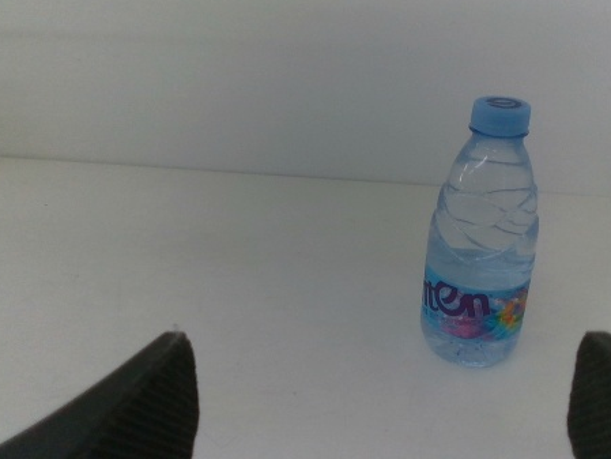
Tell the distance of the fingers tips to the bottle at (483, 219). I'd put it at 23.9 cm.
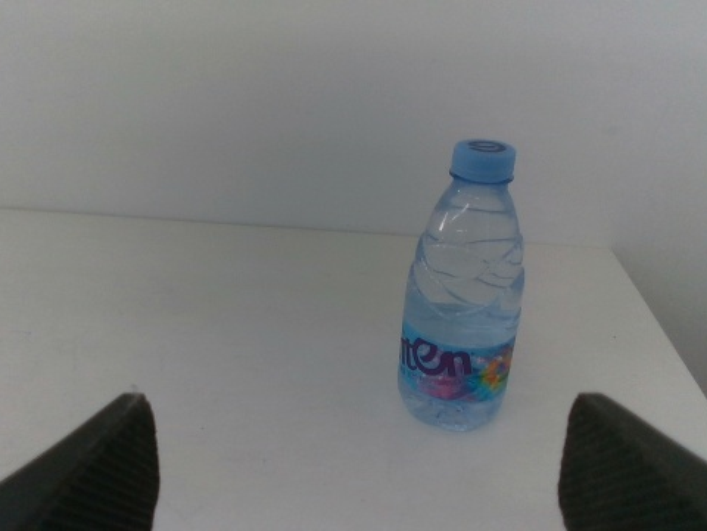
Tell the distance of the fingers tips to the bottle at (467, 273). I'd put it at 23.9 cm.
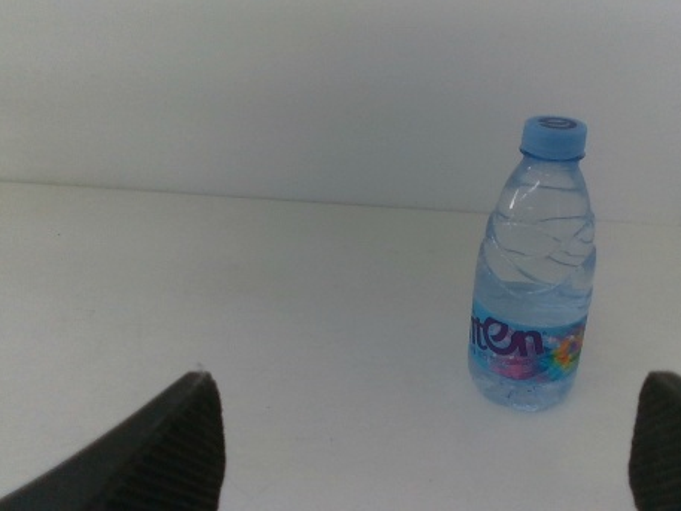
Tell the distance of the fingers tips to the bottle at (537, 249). I'd put it at 23.9 cm.
